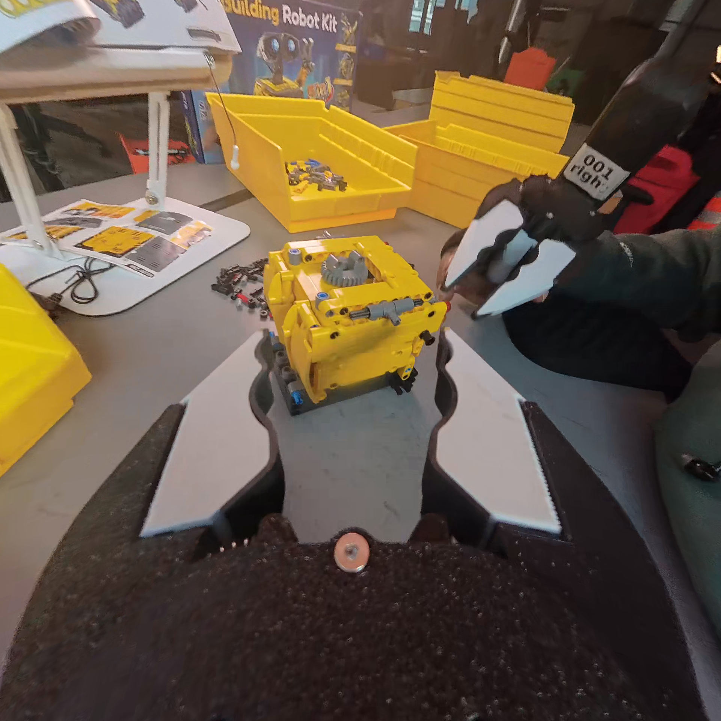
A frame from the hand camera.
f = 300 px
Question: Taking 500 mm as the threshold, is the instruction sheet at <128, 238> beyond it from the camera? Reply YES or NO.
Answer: NO.

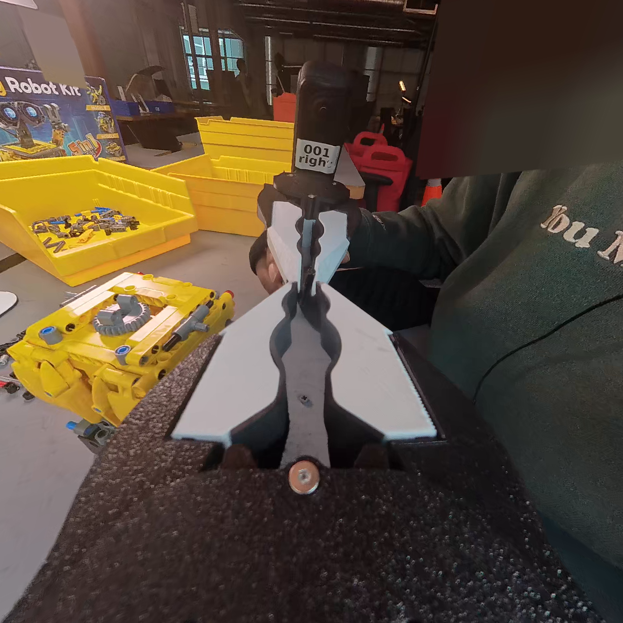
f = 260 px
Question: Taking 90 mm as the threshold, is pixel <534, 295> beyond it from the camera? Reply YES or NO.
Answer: YES.

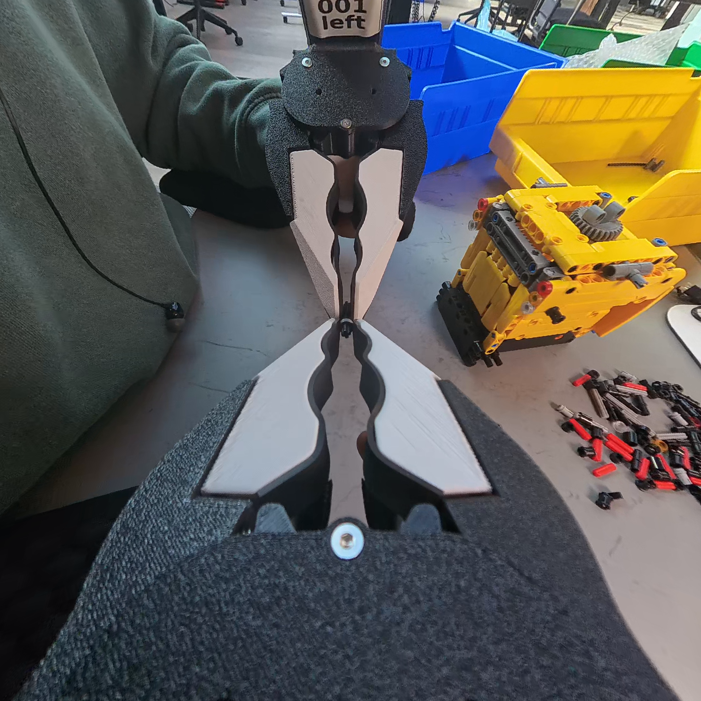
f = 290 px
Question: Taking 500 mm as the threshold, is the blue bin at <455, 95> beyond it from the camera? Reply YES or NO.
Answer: NO.

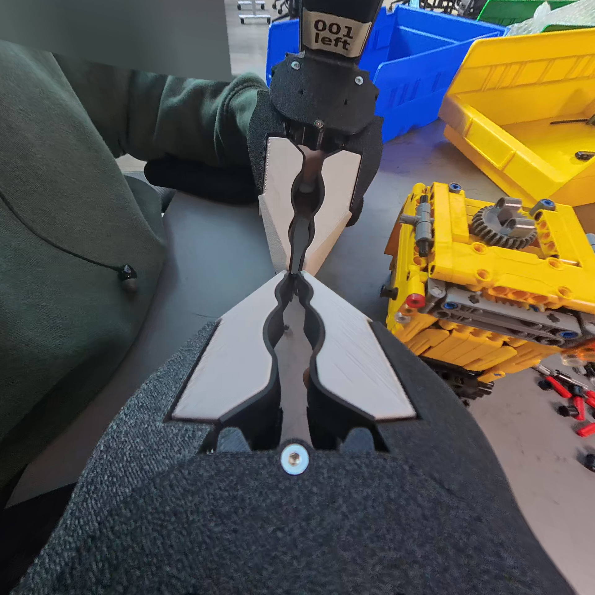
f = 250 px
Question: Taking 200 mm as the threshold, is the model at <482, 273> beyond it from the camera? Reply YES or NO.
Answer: NO.

